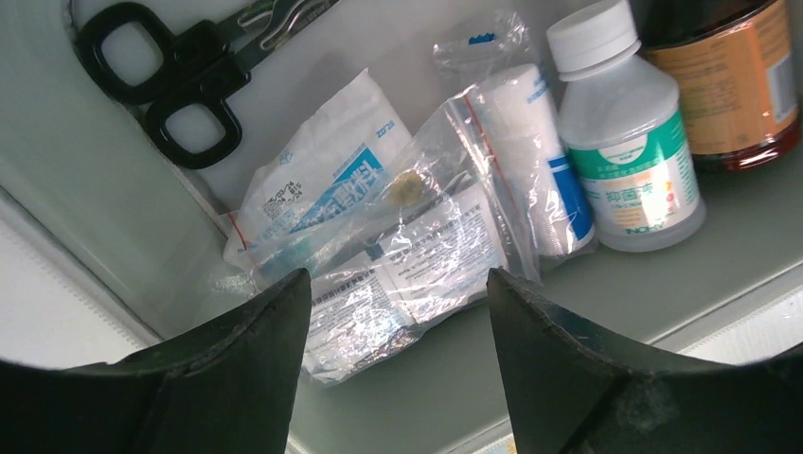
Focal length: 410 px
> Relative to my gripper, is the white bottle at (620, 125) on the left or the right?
right
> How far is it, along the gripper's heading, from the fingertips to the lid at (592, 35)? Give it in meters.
0.063 meters
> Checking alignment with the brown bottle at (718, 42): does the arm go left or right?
right
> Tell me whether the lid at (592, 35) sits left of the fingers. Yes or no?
no
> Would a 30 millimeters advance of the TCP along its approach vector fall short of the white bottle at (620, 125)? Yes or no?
yes
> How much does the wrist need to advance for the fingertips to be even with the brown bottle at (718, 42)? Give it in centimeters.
6.1 centimeters
